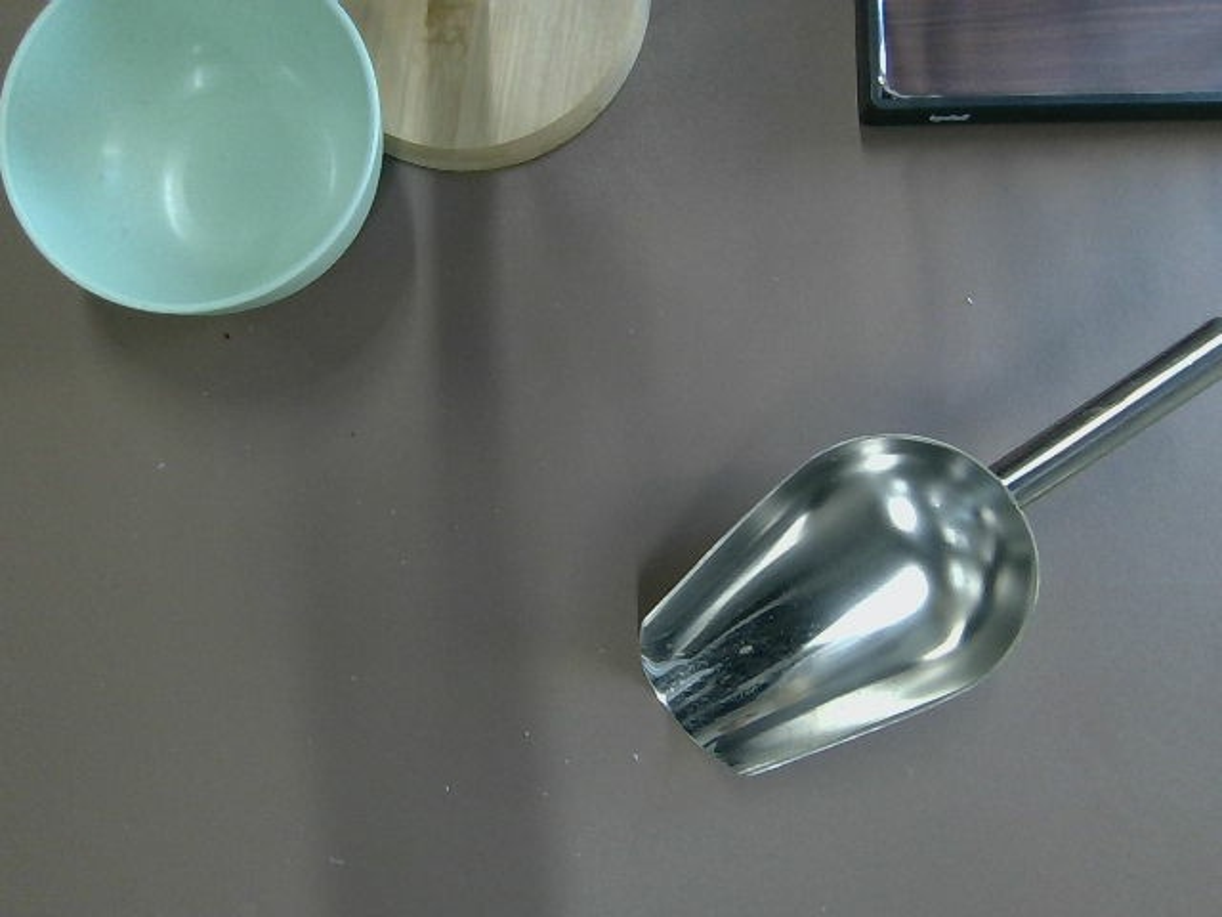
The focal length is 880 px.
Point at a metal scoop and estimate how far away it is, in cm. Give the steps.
Position in the image: (850, 602)
Endpoints: (906, 437), (1002, 656)
Span in pixels = √((1002 − 906)² + (656 − 437)²) = 239 px
Real span ≈ 8.3 cm
Depth = focal length × real span ÷ span in pixels = 880 × 8.3 ÷ 239 = 30.6 cm
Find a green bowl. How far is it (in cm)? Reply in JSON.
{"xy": [186, 149], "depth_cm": 35.1}
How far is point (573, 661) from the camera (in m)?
0.349
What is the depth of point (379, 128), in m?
0.306
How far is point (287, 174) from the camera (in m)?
0.353
